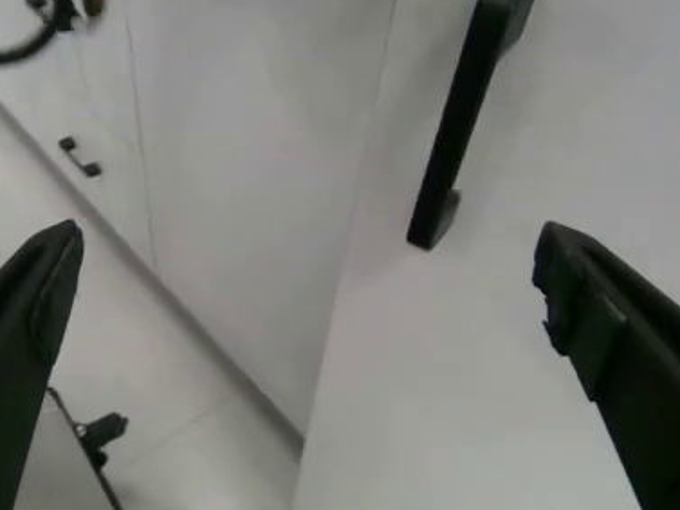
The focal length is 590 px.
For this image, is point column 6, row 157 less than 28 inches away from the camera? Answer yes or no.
No
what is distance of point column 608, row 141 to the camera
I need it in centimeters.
27.8 centimeters
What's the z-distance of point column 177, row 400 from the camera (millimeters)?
781 millimeters
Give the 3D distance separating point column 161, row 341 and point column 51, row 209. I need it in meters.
0.381 meters
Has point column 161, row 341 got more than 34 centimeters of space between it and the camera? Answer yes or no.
Yes
